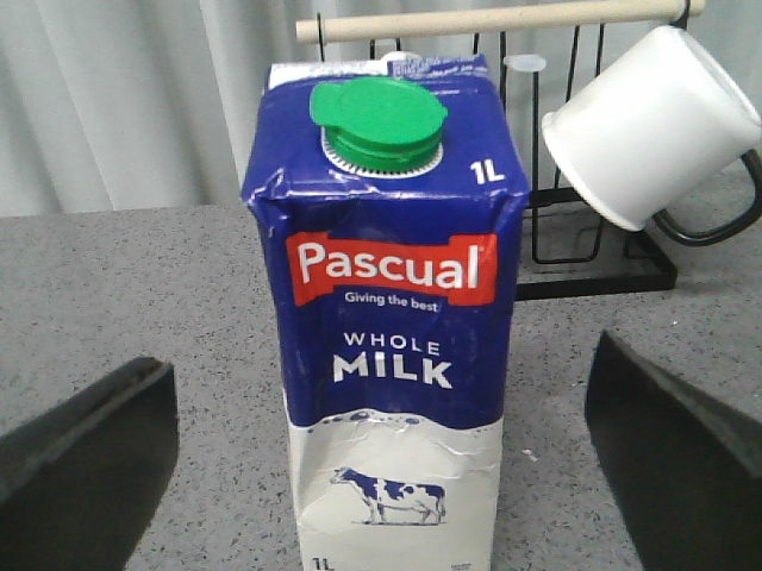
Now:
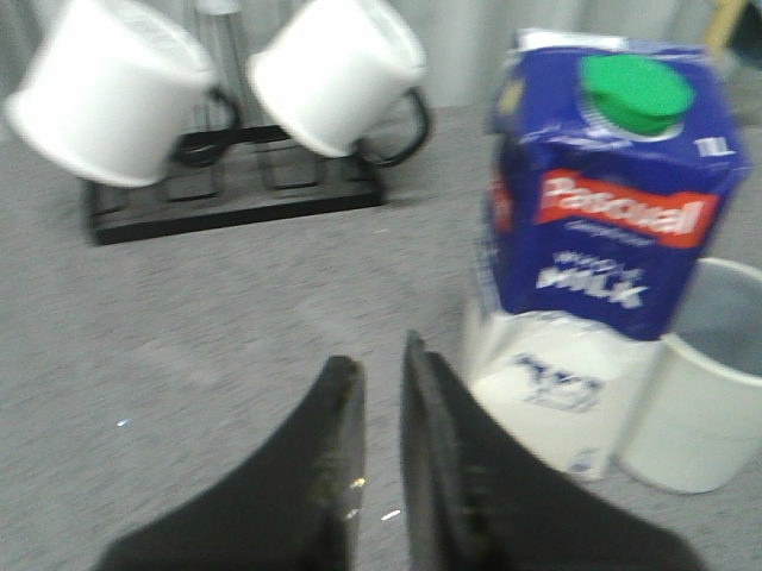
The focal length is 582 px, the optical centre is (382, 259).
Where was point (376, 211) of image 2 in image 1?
[667, 297]
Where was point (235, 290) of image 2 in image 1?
hidden
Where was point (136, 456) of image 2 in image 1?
out of view
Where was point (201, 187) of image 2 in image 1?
hidden
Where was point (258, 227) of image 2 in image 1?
[523, 306]
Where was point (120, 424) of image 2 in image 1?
hidden
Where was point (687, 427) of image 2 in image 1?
out of view
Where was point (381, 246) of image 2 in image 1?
[680, 343]
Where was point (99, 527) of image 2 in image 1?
out of view
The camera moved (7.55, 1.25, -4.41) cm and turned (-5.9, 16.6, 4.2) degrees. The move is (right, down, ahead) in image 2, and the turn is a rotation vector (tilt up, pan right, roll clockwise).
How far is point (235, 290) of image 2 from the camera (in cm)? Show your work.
Same point in image 1: hidden, so can't triangulate
Depth ≈ 40.4 cm
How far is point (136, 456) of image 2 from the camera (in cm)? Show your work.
Same point in image 1: out of view, so can't triangulate
Depth ≈ 30.5 cm
